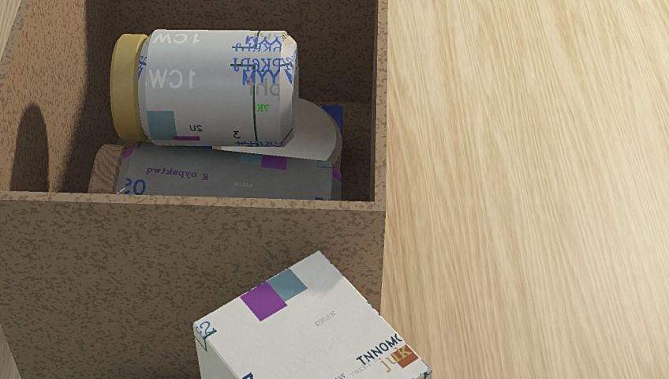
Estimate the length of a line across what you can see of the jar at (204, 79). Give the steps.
Real size ~ 6.3 cm
Edge pixels: (204, 30), (204, 145)
Size in pixels = 145 - 30 = 115 px
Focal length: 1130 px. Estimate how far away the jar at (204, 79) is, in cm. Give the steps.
Depth = focal length * real size / size in pixels = 1130 * 6.3 / 115 = 61.9 cm
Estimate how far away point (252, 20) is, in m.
0.82
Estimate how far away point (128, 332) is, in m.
0.60
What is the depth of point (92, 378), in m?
0.64
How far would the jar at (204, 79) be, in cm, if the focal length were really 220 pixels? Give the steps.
Depth = focal length * real size / size in pixels = 220 * 6.3 / 115 = 12.1 cm
